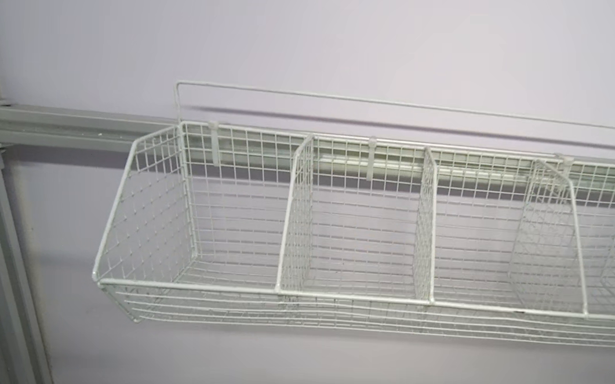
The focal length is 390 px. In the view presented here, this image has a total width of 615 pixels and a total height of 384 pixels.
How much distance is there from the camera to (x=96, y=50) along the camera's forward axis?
0.456 metres

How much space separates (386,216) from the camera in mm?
438

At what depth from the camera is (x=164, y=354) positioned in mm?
518

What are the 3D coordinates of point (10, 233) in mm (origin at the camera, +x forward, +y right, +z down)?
(504, -306, 48)

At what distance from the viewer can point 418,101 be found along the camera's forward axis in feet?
1.322

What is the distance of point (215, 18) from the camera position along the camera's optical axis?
42.8 cm

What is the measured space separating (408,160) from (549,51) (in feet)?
0.571

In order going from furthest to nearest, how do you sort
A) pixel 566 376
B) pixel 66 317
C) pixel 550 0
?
pixel 66 317 → pixel 566 376 → pixel 550 0

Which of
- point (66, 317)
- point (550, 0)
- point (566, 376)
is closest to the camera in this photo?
point (550, 0)

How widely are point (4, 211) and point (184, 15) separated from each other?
274 millimetres

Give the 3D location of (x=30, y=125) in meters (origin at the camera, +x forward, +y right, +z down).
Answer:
(0.457, -0.253, -0.053)

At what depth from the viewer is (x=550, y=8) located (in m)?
0.359

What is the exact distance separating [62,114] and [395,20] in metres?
0.328

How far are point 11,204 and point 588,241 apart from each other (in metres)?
0.650

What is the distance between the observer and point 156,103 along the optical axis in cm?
45.7

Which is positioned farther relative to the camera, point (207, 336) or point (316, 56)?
point (207, 336)

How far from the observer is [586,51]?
1.173 feet

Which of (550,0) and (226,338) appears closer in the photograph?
(550,0)

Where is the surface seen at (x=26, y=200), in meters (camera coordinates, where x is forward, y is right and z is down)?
(0.506, -0.291, 0.015)

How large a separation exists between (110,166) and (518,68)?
1.437 feet

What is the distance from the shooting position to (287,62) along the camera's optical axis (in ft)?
1.385

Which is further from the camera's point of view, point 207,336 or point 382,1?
point 207,336

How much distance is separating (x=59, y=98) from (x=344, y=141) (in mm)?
290
